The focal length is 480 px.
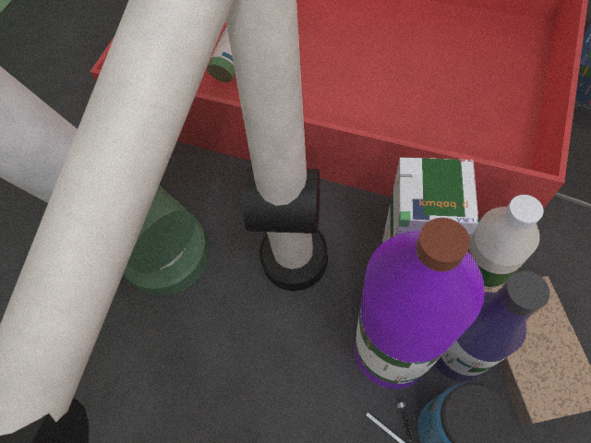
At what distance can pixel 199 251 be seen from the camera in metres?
0.61

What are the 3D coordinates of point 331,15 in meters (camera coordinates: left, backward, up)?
(-0.062, -0.829, 0.354)

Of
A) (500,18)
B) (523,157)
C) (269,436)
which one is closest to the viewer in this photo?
(269,436)

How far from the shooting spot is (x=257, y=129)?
1.272 ft

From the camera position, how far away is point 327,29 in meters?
0.81

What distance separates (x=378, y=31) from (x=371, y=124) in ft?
0.63

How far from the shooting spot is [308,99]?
2.458 feet

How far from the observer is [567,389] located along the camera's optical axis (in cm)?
50.5

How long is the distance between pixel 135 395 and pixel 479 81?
652 mm

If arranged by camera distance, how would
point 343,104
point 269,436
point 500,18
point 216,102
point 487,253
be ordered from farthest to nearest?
point 500,18, point 343,104, point 216,102, point 269,436, point 487,253

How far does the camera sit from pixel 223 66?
740 millimetres

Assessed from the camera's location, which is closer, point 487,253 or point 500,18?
point 487,253

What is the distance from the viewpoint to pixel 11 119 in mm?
328

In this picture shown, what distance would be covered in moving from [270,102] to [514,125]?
0.48 m

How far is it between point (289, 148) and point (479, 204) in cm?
31.5

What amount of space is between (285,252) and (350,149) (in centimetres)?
15.7

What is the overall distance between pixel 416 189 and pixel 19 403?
1.092ft

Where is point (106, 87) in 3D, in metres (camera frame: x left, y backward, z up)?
(0.095, -0.245, 0.068)

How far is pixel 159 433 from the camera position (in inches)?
21.59

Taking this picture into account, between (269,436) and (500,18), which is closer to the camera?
(269,436)

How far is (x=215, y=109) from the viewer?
24.56 inches

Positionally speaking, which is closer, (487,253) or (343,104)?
(487,253)

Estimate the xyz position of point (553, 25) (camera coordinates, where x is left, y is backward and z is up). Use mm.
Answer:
(-416, -781, 317)
